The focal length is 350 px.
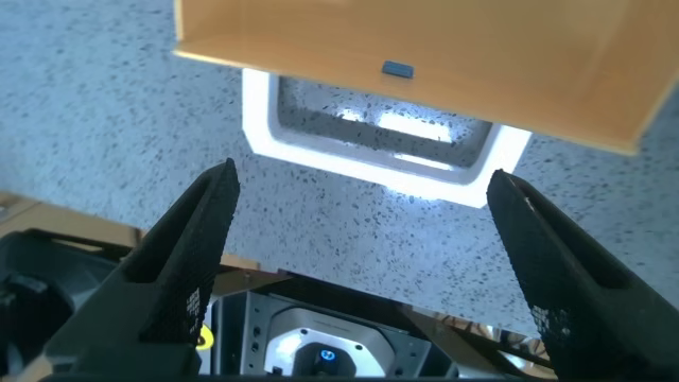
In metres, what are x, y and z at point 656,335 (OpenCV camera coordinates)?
(0.059, 0.026, 0.063)

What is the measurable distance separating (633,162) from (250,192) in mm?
240

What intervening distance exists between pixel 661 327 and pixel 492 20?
15.8 cm

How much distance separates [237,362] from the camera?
417 mm

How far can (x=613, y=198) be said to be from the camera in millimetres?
204

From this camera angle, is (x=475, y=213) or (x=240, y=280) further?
(x=240, y=280)

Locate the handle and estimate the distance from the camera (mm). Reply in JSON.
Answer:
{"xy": [370, 159], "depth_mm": 194}

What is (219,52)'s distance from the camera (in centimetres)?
14.7

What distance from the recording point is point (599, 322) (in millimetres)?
68

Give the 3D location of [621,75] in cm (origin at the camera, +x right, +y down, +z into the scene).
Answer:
(12.4, -5.2, 14.9)

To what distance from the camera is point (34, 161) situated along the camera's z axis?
285 millimetres

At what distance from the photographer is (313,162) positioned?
0.646ft

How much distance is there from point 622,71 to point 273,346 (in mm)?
381

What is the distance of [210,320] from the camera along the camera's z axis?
37.3 cm

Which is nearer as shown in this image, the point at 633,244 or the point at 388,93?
the point at 388,93

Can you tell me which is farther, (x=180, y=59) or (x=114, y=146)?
(x=114, y=146)

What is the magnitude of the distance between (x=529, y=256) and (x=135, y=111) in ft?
0.843

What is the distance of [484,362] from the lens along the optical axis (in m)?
0.347
